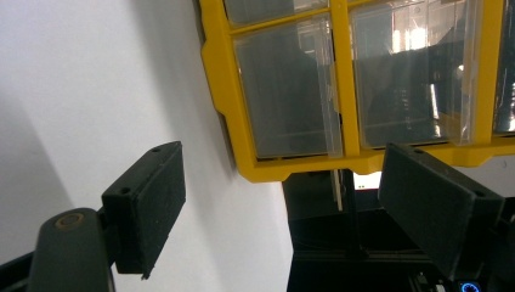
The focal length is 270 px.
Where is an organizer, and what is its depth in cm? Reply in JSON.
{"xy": [335, 82], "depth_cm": 21.4}
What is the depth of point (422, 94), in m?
0.210
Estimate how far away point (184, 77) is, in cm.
19.2
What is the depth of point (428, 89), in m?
0.208
